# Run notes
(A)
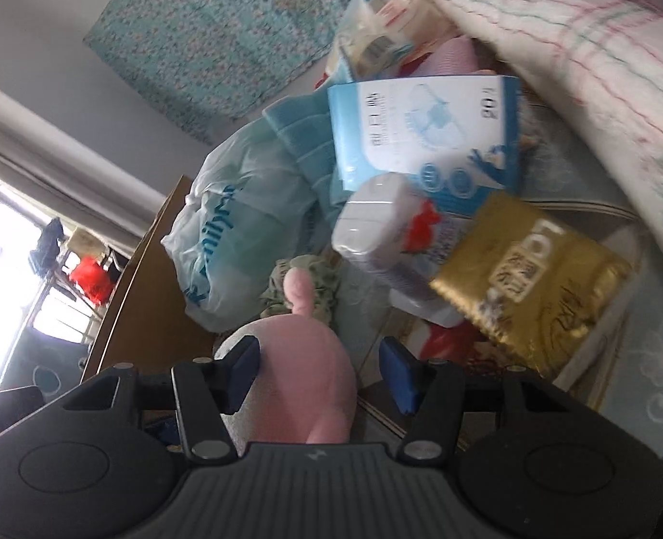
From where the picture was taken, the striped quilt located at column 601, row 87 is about 4.1 inches away.
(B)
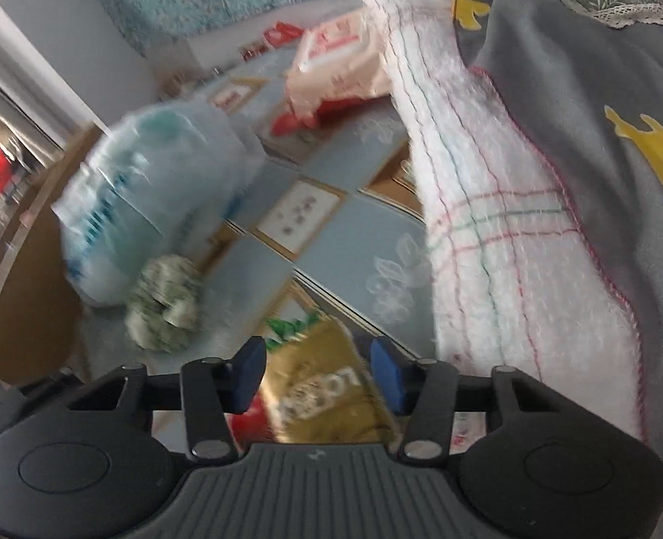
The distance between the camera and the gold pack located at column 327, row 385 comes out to 6.5 inches.
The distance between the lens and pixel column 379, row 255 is 9.0 inches.
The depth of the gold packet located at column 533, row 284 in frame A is 4.5 inches.
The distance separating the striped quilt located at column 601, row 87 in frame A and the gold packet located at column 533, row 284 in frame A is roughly 3.6 inches.
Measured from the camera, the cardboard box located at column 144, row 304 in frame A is 13.7 inches away.
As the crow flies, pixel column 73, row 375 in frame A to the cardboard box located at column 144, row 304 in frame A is 94.7 inches.
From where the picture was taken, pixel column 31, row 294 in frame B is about 12.3 inches away.
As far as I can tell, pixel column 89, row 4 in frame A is 49.6 inches from the camera.
